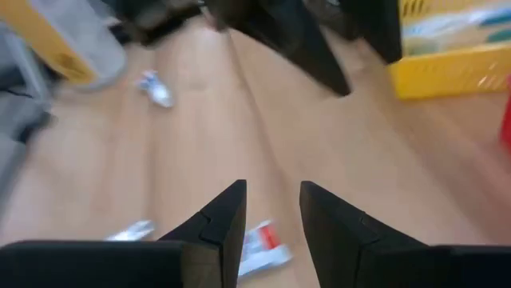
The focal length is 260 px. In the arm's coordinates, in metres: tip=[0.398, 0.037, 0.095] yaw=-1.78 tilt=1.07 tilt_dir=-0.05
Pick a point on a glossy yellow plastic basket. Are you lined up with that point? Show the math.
Glossy yellow plastic basket: pixel (467, 71)
Spot straight below the gripper: (308, 261)
Offset right in the image ≈ 0.154 m
Offset up in the image ≈ 0.133 m
Image right, in the arm's axes = (cos(yaw), sin(yaw)) = (cos(-1.78), sin(-1.78)) = (-0.208, -0.978)
Image up, in the arm's axes = (-sin(yaw), cos(yaw)) = (0.978, -0.208)
Move = offset right × image right + offset up × image up = 0.154 × (-0.208, -0.978) + 0.133 × (0.978, -0.208) = (0.098, -0.178) m
Target = tip + move = (0.398, 0.037) + (0.098, -0.178) = (0.496, -0.141) m
Length of the move = √(0.098² + (-0.178)²) = 0.203 m
Lined up (within 0.02 m)? 0.203 ≥ 0.02, so no
